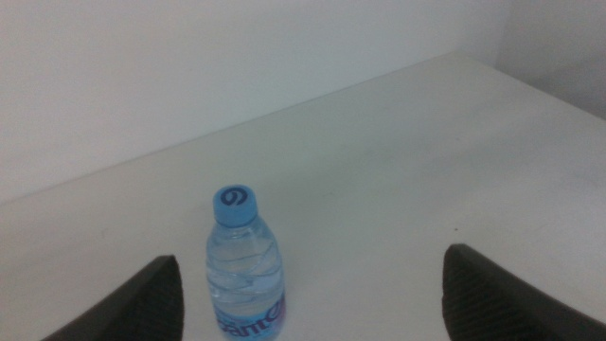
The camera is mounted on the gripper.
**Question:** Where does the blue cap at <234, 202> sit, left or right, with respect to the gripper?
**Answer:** left

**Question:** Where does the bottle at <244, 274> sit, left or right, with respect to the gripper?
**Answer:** left

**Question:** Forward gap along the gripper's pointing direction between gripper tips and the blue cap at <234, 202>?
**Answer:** 7.3 inches

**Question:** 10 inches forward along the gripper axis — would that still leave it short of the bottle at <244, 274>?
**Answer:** no

